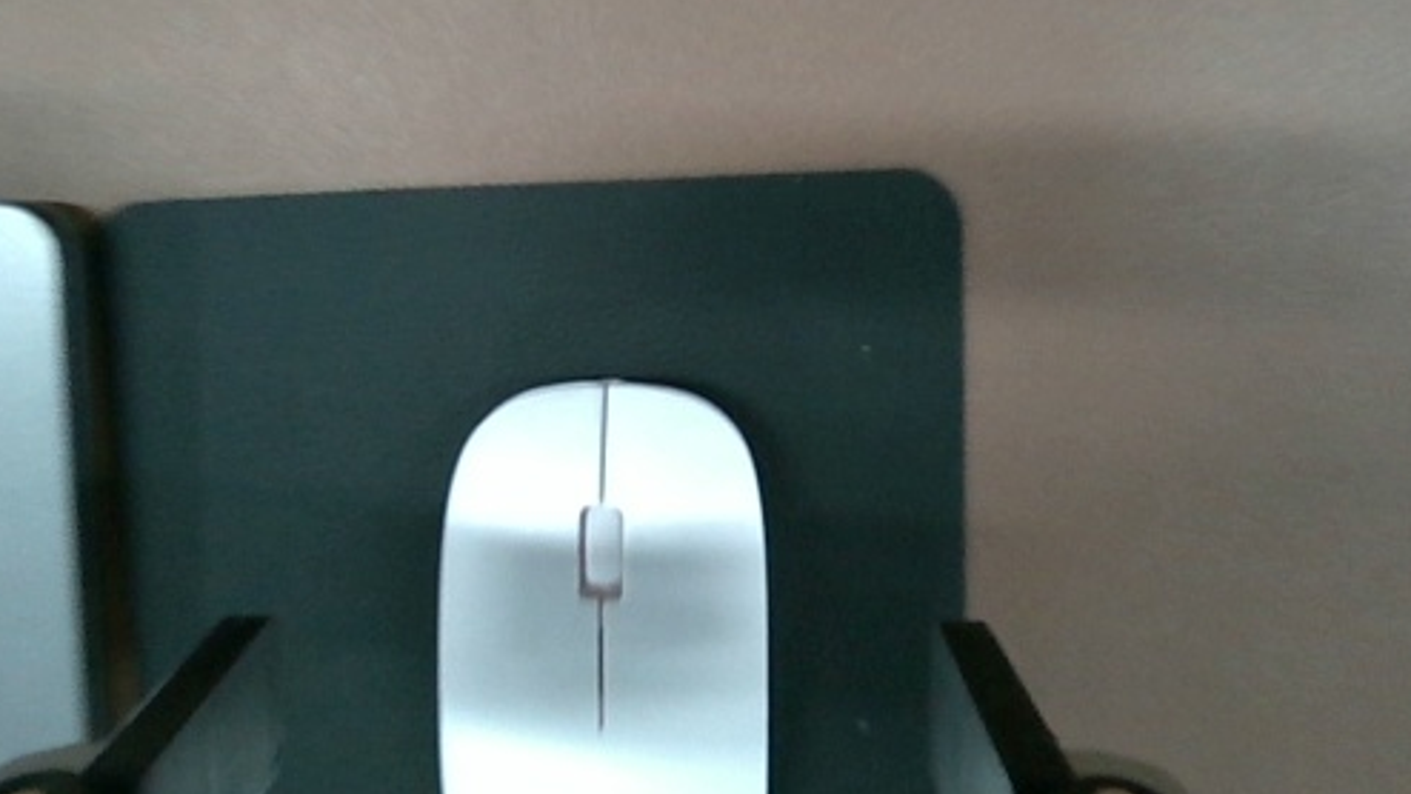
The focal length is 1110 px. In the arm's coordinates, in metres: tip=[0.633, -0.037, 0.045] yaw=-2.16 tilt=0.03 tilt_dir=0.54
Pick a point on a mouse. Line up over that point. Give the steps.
Mouse: pixel (604, 538)
Where the gripper would land: (620, 609)
Error right in the picture ≈ -0.002 m
Error up in the picture ≈ 0.012 m
Picture right, in the arm's axes = (cos(yaw), sin(yaw)) = (cos(-2.16), sin(-2.16)) = (-0.556, -0.831)
Picture up, in the arm's axes = (-sin(yaw), cos(yaw)) = (0.831, -0.556)
Move = error right · picture right + error up · picture up = -0.002 · (-0.556, -0.831) + 0.012 · (0.831, -0.556) = (0.011, -0.005) m
Target = tip + move = (0.633, -0.037) + (0.011, -0.005) = (0.644, -0.042) m
Distance to move = √(0.011² + (-0.005)²) = 0.012 m
Lined up already (within 0.02 m)? 0.012 < 0.02, so yes
